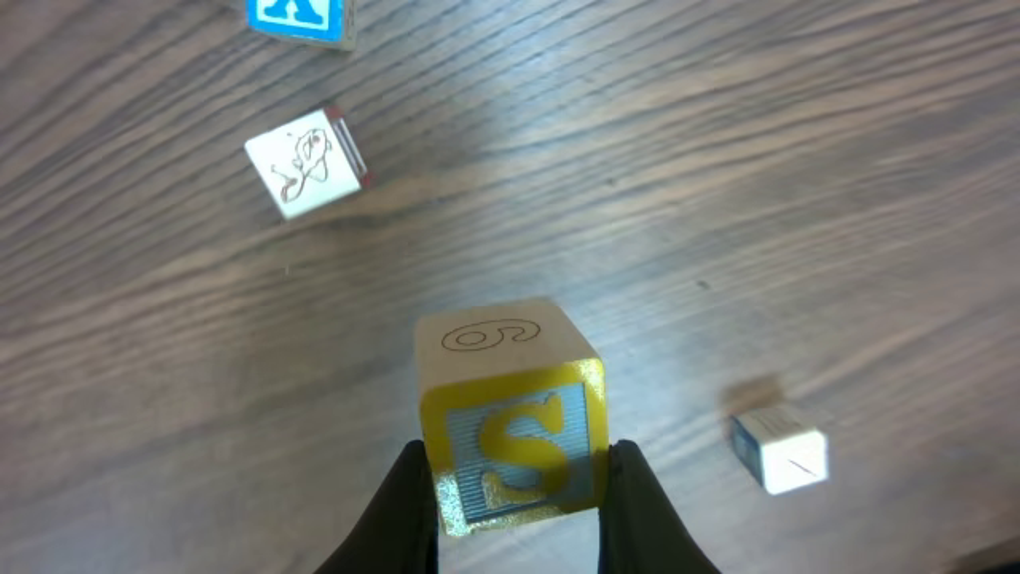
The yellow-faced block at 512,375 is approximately 2.9 cm in width.
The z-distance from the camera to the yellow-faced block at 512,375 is 8.1 cm.
